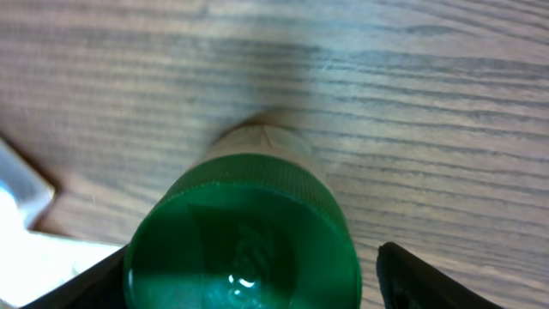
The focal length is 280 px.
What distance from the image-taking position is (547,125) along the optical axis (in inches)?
5.62

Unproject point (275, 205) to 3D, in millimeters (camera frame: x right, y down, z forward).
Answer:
(1, 13, 72)

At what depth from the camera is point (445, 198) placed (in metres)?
0.155

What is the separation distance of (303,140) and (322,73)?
36 mm

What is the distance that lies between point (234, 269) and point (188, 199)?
0.022 m

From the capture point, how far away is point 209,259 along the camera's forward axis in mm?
74

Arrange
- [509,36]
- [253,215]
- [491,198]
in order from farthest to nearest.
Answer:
1. [491,198]
2. [509,36]
3. [253,215]

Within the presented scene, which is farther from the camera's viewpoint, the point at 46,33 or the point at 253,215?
the point at 46,33

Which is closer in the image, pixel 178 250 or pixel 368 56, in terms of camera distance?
pixel 178 250

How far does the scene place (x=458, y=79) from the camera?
0.139 m

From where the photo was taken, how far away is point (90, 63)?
0.471ft

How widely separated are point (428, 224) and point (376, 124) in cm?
6.7

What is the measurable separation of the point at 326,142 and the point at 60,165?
15.2cm

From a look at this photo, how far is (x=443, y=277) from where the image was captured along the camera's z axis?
0.222 feet

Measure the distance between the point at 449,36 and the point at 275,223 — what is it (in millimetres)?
129

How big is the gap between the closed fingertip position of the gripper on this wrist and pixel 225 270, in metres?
0.024

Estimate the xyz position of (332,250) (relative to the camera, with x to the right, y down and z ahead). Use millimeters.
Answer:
(16, 26, 73)

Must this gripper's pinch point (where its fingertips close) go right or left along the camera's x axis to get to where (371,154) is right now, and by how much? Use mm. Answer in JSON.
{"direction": "right", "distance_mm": 54}

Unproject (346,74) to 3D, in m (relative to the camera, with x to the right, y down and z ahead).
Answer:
(0.037, -0.040, 0.140)

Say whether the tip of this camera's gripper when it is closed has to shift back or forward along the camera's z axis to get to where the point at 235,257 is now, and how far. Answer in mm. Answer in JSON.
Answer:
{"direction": "back", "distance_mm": 21}

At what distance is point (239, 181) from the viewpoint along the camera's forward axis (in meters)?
0.071

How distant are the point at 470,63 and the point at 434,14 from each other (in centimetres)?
3.1

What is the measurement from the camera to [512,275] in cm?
16.5

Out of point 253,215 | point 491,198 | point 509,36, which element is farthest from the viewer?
point 491,198

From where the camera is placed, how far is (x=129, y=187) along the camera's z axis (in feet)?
0.526

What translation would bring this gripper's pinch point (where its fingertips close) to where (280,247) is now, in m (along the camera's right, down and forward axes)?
(0.003, -0.010, -0.022)
